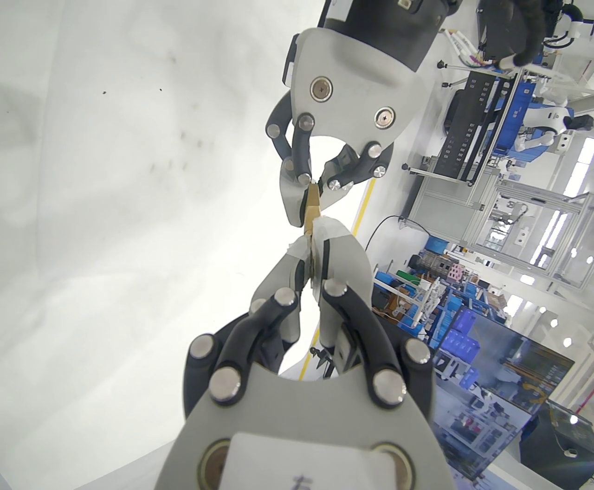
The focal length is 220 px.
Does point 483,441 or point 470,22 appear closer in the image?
point 483,441

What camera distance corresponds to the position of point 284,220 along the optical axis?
1.173 feet

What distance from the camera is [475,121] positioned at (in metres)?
2.069

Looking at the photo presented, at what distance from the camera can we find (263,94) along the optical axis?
24.7 centimetres

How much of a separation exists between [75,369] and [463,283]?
6287mm

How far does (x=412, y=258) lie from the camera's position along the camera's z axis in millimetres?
4788

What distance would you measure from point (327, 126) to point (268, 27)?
192 millimetres

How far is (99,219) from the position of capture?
0.609 ft

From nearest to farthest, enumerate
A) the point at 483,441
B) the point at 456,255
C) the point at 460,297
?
1. the point at 483,441
2. the point at 460,297
3. the point at 456,255

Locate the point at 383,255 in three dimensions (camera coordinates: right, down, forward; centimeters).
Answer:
(124.8, 26.1, 316.6)

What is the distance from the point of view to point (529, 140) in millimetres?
2290

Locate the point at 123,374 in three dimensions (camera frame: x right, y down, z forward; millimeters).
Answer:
(-220, 173, 260)

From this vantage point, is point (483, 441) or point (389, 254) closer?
point (483, 441)

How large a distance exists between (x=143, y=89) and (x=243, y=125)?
101 millimetres

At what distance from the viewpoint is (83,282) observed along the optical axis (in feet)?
0.636

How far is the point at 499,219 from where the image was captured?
2.436 meters

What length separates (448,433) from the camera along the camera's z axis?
1.835 m

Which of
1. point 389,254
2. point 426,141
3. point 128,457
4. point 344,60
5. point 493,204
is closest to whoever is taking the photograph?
point 344,60

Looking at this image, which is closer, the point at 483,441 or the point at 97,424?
the point at 97,424

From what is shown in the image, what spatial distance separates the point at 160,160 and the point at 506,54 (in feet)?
16.808

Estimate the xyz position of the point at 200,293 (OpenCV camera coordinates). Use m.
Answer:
(-0.131, 0.076, 0.297)

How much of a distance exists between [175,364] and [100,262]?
19.9cm

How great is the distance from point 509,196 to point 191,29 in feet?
10.486
